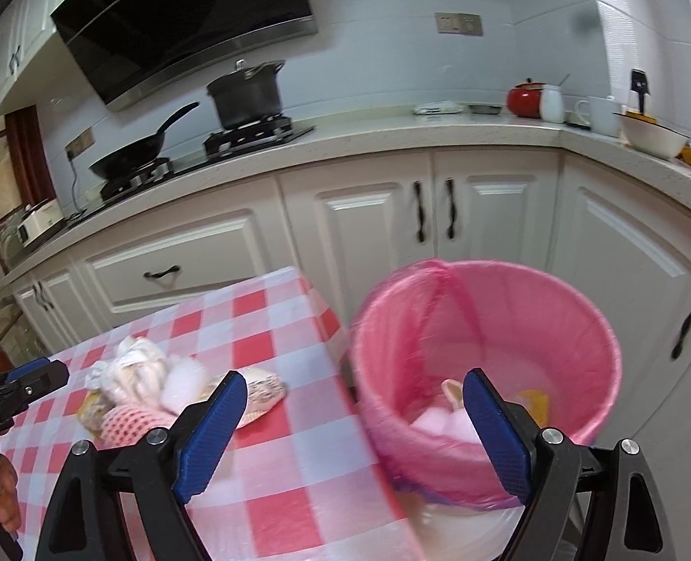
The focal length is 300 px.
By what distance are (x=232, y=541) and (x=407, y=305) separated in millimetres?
291

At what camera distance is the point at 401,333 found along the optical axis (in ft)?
1.072

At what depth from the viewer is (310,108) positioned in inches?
37.96

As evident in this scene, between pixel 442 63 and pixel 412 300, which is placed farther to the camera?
pixel 442 63

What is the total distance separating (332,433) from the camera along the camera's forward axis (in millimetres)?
249

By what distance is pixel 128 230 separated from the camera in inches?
23.81

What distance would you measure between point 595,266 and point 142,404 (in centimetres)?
72.6

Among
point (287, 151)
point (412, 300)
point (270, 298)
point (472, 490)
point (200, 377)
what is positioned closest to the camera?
point (472, 490)

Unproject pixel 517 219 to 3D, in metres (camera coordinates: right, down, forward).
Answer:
(0.372, -0.138, 0.572)

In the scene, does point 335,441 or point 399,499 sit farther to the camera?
point 335,441

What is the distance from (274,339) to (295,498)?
0.692 feet

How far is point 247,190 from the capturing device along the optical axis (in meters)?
0.561

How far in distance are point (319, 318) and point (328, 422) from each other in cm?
17.9

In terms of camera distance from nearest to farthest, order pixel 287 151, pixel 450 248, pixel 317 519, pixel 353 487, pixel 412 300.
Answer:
pixel 317 519 → pixel 353 487 → pixel 412 300 → pixel 287 151 → pixel 450 248

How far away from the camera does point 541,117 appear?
24.15 inches

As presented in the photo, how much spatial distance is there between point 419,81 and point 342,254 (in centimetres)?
75.4

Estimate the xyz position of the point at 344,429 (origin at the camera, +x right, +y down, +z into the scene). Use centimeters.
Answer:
(-0.2, 13.5, 25.1)

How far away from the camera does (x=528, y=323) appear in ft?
0.999

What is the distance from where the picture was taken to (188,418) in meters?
0.078

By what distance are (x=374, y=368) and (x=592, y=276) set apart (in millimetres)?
508

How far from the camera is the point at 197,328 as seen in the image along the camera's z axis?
0.423 metres

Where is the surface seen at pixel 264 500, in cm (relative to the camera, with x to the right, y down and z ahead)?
(-7.0, 18.3, 19.7)
